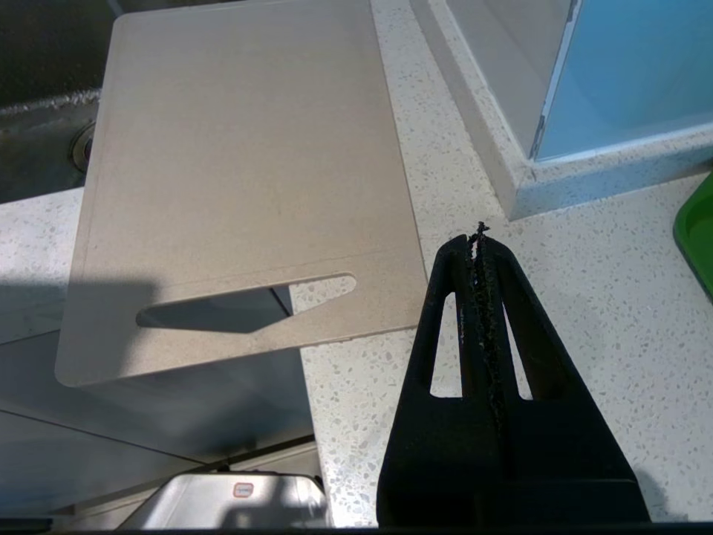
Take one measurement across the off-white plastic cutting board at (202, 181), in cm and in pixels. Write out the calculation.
Physical span ≈ 26.6 cm
Edges: (82, 203), (398, 148)
Span in pixels = sqrt((398 - 82)^2 + (203 - 148)^2) = 321 px
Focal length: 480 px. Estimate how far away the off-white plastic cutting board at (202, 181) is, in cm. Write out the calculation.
Depth = focal length * physical span / span in pixels = 480 * 26.6 / 321 = 39.8 cm
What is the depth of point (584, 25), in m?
0.25
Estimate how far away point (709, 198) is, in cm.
35.3
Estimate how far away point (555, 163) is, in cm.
34.2
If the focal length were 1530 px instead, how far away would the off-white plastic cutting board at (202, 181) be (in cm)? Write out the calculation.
Depth = focal length * physical span / span in pixels = 1530 * 26.6 / 321 = 126.8 cm
